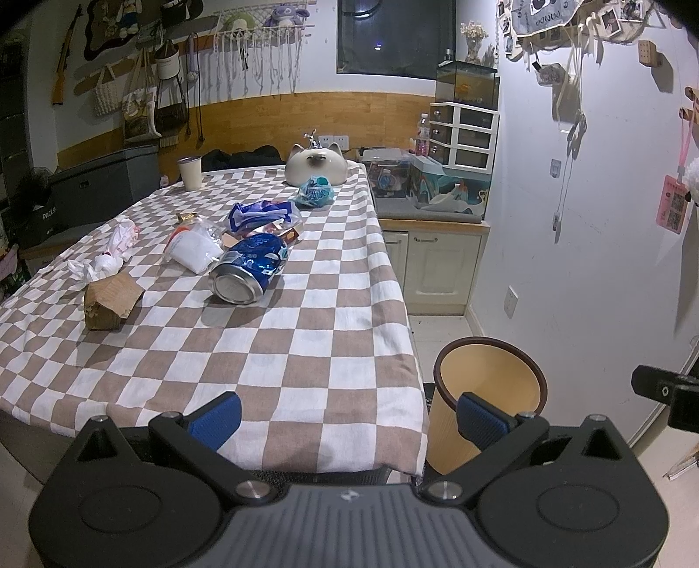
> Estimate the real-world distance between the white cup at 190,173 and the dented blue can at 247,267. Give it in inches.
My estimate is 30.2 inches.
> Tell me the distance from the viewpoint to the blue wrapper at 262,213. Give it in inches.
That's 21.0 inches.
> Estimate the camera's range to the brown crumpled carton at 109,299. Give it in inches.
Roughly 11.1 inches.
> Depth order question: does the checkered tablecloth at 279,349 come after the white cup at 190,173 going away from the camera?
no
